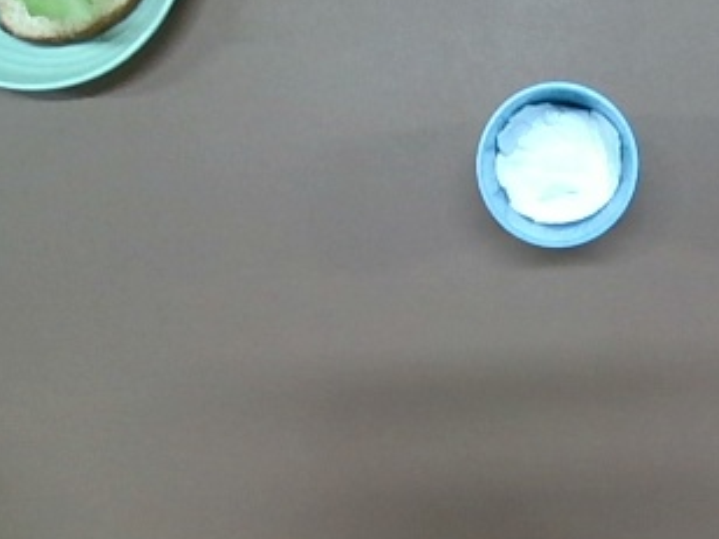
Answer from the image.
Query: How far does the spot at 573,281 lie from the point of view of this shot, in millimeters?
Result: It's about 541 mm away.
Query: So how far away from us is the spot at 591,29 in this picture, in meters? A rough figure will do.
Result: Approximately 0.52 m.
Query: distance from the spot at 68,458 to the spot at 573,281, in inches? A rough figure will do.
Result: Close to 14 in.
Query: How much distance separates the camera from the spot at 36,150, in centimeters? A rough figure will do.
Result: The spot at 36,150 sits about 59 cm away.
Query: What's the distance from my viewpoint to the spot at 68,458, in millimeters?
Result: It's roughly 620 mm from the lens.
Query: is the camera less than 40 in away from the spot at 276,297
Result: yes
